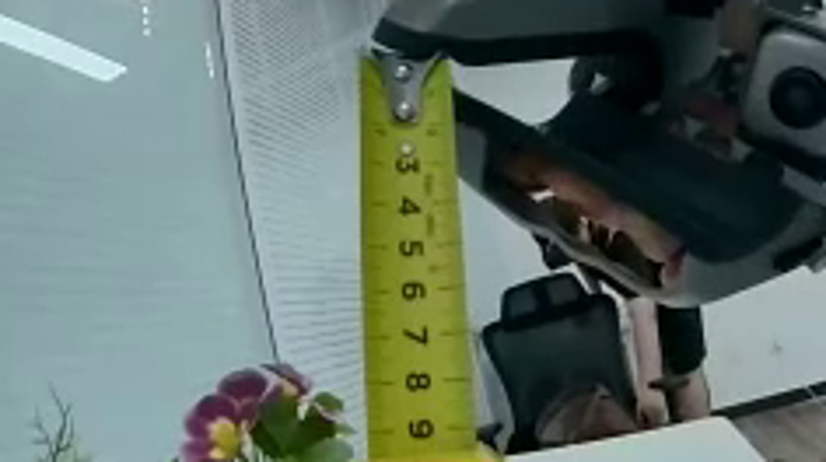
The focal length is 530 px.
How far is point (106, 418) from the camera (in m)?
0.523
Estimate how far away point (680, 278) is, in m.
0.138
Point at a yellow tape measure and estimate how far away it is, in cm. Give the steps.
Location: (411, 190)
Edge pixels: (363, 263), (461, 258)
Span in pixels = √((461 − 363)² + (263 − 258)²) = 98 px
Actual span ≈ 2.1 cm
Distance from the camera = focal length × actual span ÷ span in pixels = 530 × 2.1 ÷ 98 = 11.4 cm
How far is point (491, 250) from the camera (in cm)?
268.5
